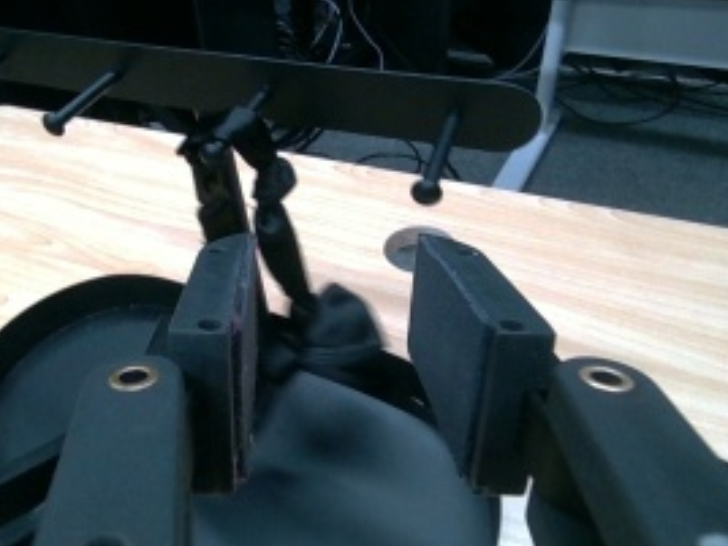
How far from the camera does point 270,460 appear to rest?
0.981 feet

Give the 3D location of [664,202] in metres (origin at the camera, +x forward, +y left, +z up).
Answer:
(1.436, -0.675, 0.162)

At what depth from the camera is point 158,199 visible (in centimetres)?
47.5

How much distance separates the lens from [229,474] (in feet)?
0.25

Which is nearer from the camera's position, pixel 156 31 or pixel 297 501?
pixel 297 501

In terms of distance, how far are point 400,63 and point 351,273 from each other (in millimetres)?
1583

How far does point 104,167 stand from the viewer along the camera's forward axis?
1.701 feet

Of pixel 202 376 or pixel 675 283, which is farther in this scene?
pixel 675 283

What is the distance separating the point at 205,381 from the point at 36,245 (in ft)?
1.44

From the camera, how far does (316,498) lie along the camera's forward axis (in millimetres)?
284

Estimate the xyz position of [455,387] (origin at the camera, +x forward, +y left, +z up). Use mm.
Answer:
(88, -13, -17)

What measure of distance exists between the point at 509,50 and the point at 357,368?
1785 mm

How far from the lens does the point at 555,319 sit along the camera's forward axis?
1.197ft

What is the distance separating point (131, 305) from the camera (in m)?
0.38

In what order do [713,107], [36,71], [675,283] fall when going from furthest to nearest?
[713,107] → [675,283] → [36,71]

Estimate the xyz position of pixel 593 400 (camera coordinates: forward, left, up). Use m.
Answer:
(0.069, -0.025, -0.014)

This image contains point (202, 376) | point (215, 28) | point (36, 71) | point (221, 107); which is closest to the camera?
point (202, 376)

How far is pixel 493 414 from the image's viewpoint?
81 mm

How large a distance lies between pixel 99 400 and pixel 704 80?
80.36 inches

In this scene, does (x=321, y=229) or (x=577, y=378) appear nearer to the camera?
(x=577, y=378)

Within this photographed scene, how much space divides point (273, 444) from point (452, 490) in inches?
3.59

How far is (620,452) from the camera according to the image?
6.1 cm

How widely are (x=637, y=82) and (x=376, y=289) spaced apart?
1733mm
